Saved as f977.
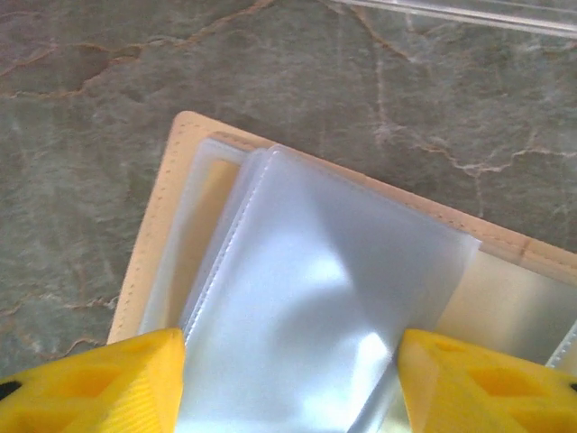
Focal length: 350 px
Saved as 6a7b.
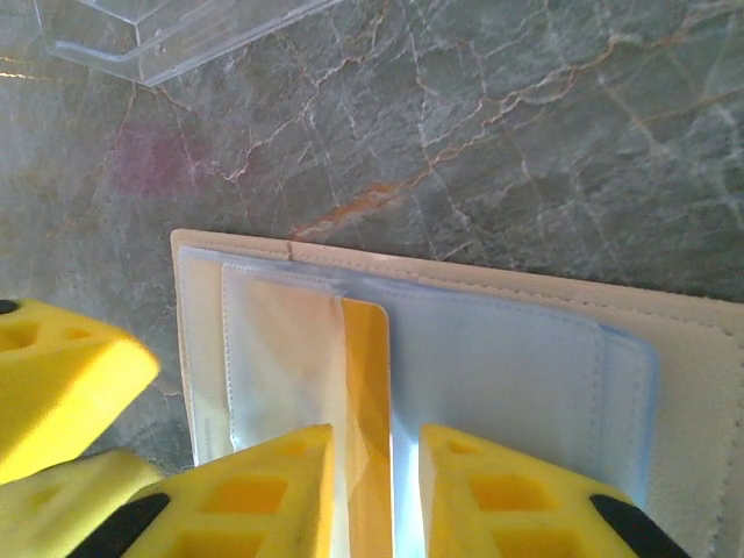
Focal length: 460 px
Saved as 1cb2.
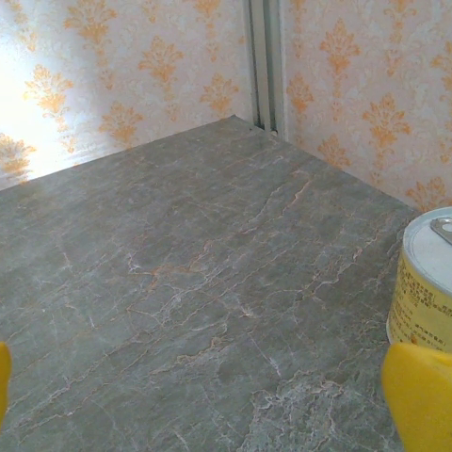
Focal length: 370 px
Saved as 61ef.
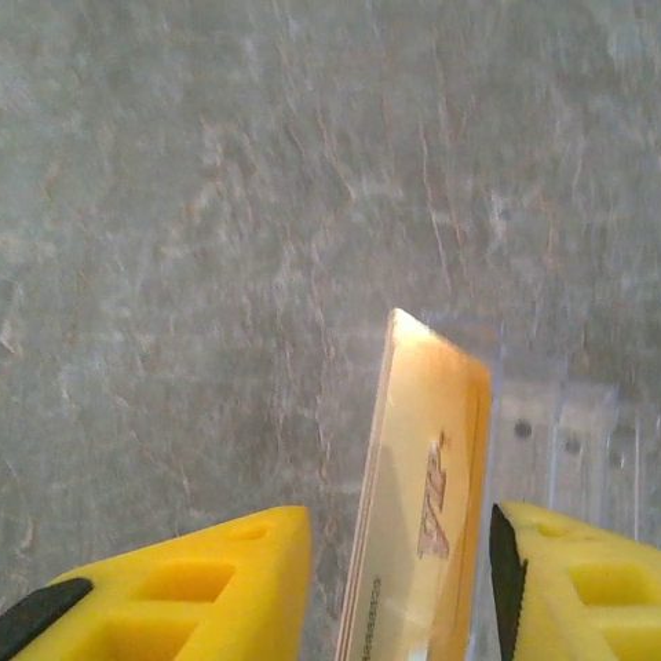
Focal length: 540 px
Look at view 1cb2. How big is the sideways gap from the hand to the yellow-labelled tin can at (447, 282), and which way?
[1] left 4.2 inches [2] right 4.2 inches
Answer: [2]
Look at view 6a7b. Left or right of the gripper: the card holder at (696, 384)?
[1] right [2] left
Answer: [1]
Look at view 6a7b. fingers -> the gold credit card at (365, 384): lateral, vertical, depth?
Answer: left 0.1 inches, up 0.0 inches and forward 0.7 inches
